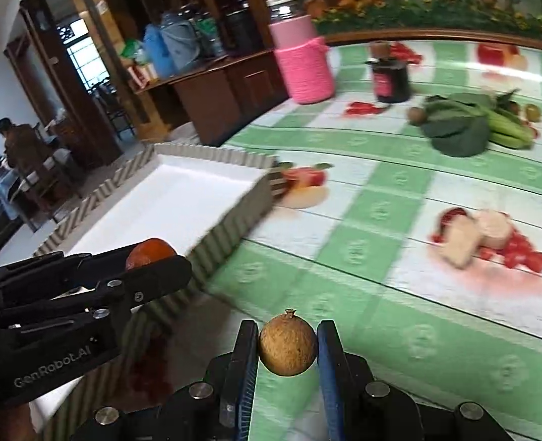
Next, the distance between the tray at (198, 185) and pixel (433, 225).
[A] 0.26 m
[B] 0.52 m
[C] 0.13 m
[A] 0.26 m
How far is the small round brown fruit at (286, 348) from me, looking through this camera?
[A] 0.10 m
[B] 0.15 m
[A] 0.10 m
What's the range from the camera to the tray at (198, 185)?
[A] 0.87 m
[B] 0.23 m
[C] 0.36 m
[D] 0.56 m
[C] 0.36 m
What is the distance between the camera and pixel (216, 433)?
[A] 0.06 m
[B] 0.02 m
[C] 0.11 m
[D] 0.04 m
[A] 0.06 m
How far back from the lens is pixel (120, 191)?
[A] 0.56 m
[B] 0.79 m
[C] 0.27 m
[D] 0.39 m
[D] 0.39 m
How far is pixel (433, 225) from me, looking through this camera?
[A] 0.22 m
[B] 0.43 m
[A] 0.22 m
